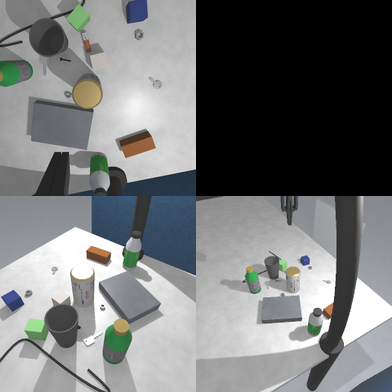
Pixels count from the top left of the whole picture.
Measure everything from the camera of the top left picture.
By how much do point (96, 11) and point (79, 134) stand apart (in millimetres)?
332

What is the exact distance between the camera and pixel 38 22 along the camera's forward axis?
1.010ft

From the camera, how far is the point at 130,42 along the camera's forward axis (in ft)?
1.38

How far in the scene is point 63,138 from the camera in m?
0.46

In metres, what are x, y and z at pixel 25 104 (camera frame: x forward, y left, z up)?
(0.458, 0.218, -0.018)

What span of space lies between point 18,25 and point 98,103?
11.82 inches

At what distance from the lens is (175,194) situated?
627mm

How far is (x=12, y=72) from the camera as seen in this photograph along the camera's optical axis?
1.087 feet

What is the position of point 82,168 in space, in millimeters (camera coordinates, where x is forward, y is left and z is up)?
(518, 54, -234)

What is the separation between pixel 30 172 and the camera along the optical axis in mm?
518

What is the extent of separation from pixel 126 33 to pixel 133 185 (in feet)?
2.08

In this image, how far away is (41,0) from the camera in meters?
0.39

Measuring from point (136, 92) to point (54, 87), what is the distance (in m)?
0.23

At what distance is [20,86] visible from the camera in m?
0.45

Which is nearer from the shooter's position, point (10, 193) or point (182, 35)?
point (182, 35)
